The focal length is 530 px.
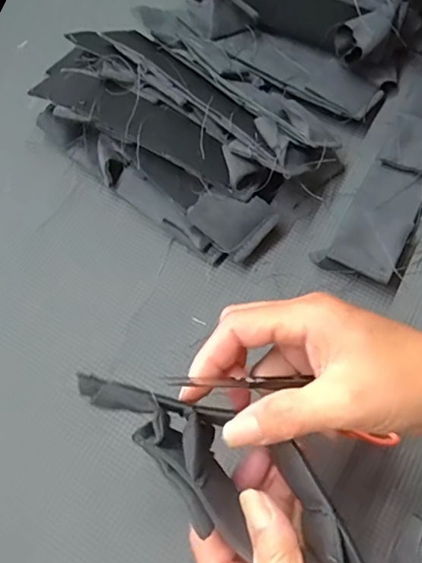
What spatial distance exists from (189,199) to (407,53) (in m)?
0.237

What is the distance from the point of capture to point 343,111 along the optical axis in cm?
41.7

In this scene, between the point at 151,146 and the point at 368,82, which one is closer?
the point at 151,146

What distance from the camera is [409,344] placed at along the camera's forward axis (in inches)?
8.89

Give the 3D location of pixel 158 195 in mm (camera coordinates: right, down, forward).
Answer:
(-40, -66, 406)

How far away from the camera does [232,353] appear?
241 millimetres

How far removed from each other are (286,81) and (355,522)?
33.1cm

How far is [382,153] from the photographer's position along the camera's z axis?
405mm

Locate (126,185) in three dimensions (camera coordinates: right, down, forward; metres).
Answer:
(-0.066, -0.074, 0.410)

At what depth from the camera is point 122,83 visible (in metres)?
0.414

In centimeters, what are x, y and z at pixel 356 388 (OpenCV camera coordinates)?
(5.8, 4.3, 21.3)

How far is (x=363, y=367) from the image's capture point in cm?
21.6

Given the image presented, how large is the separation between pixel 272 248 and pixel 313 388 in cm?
18.3

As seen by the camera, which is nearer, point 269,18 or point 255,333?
point 255,333

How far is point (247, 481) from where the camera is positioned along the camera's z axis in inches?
10.45

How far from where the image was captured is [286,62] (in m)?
0.445

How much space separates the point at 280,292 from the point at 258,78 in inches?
7.46

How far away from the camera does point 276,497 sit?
10.79 inches

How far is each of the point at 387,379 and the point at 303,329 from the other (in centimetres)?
3.9

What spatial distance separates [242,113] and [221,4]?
5.14 inches

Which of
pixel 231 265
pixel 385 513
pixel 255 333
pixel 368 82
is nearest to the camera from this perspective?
pixel 255 333

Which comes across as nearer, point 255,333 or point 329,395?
point 329,395

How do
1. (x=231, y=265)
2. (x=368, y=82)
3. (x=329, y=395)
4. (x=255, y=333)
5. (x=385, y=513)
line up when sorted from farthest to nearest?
(x=368, y=82)
(x=231, y=265)
(x=385, y=513)
(x=255, y=333)
(x=329, y=395)
